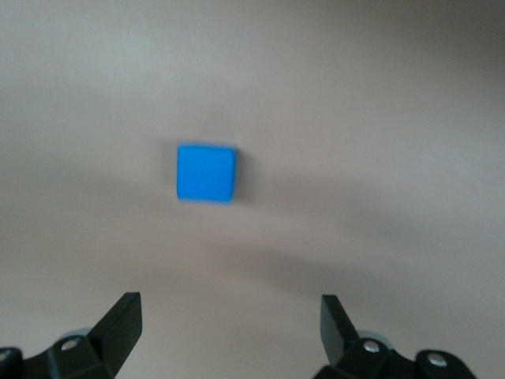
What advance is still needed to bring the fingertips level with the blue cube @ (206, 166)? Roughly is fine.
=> 11 centimeters.
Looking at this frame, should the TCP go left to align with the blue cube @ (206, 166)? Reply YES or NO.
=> YES.
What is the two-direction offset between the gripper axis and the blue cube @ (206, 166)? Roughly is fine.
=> 3 centimeters left, 7 centimeters up.
